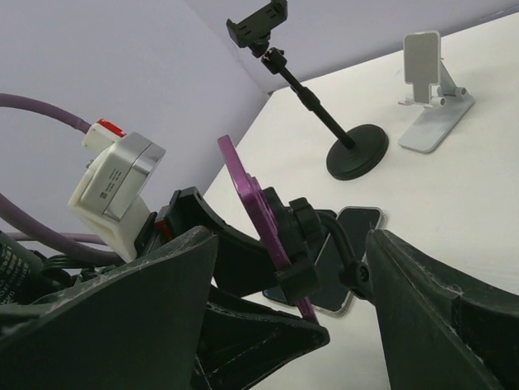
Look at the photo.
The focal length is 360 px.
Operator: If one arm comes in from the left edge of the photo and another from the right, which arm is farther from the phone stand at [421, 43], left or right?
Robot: left
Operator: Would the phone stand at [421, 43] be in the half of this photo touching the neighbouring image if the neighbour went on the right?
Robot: yes
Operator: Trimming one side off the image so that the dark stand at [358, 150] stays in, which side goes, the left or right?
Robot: left
